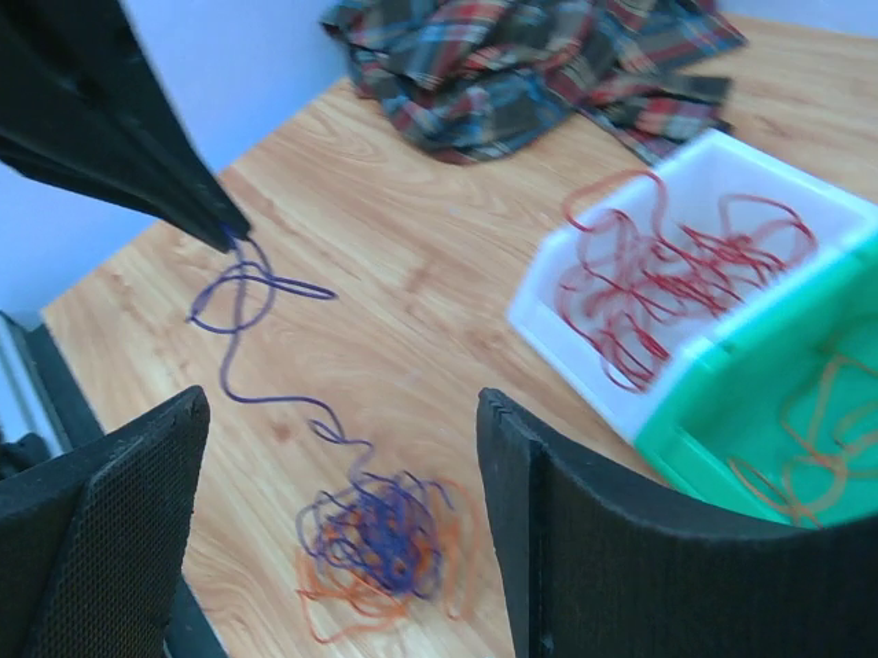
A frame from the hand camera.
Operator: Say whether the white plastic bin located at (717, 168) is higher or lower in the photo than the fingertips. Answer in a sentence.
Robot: In the photo, the white plastic bin located at (717, 168) appears higher than the fingertips.
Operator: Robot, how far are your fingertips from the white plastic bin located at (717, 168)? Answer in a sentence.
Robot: Measured at the fingertips, my distance to the white plastic bin located at (717, 168) is 359 mm.
